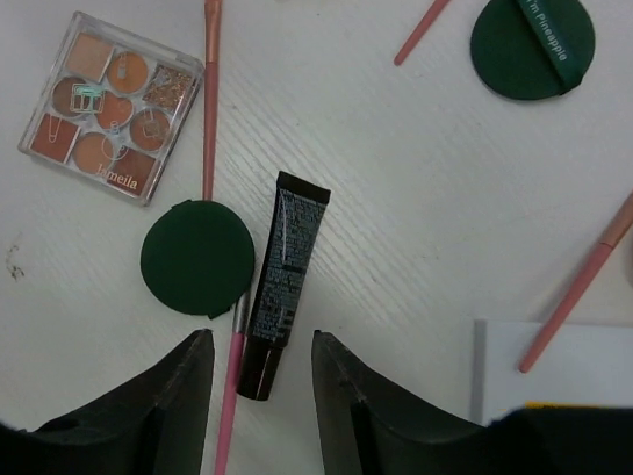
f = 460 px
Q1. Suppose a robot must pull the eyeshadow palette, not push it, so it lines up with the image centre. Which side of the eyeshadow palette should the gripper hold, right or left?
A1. Right.

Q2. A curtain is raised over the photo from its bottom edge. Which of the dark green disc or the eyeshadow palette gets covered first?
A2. The dark green disc.

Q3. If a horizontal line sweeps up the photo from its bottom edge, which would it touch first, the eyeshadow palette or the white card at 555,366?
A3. The white card.

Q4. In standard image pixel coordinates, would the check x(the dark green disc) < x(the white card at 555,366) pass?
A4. Yes.

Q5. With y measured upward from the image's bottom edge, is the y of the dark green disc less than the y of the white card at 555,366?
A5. No.

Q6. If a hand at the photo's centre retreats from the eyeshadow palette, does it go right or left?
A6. Right.

